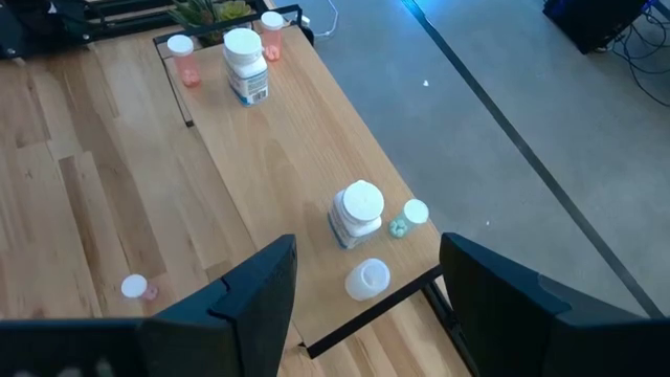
What would you say the width of the white jar located at (243, 47) is, in centimetres? Leave out the unit.
4
Depth of the white jar located at (243, 47) from the viewer, in centimetres? Leave out the unit.
37
How long is the white jar located at (243, 47), in centimetres? Leave out the unit.
9
